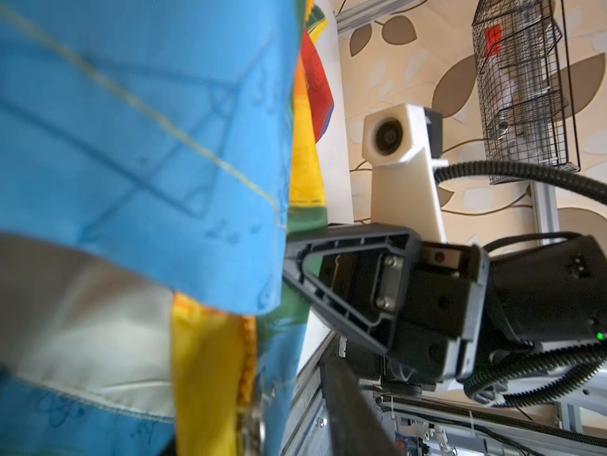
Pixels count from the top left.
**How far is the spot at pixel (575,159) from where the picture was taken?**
59.1 centimeters

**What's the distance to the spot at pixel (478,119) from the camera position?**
66.1 centimeters

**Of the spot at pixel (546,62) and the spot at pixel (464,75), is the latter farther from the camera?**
yes

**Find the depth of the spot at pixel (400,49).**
72.5 centimeters

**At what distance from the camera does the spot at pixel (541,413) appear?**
62.8 centimeters

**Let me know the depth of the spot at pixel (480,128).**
66.0 centimeters

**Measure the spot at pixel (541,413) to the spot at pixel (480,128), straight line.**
63.5 centimeters

